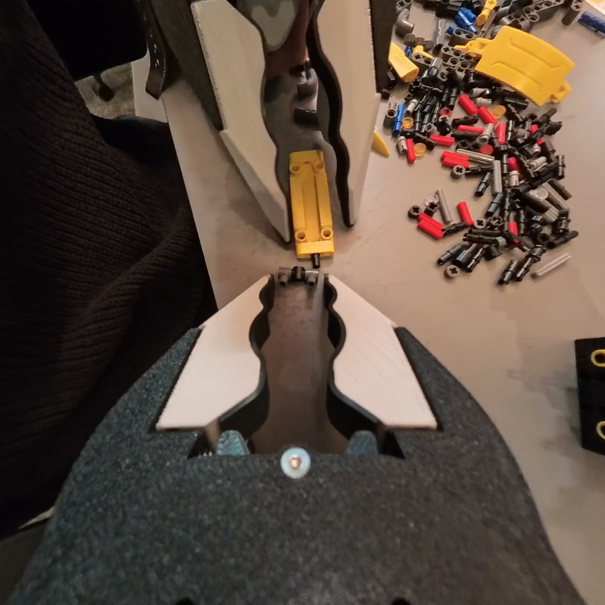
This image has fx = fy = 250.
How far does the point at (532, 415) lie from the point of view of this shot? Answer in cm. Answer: 13.5cm
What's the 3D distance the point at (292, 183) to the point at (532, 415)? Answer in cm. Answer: 19.0cm
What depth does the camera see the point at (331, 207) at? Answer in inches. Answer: 6.6in
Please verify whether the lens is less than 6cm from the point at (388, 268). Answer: no
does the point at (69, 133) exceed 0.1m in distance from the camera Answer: yes
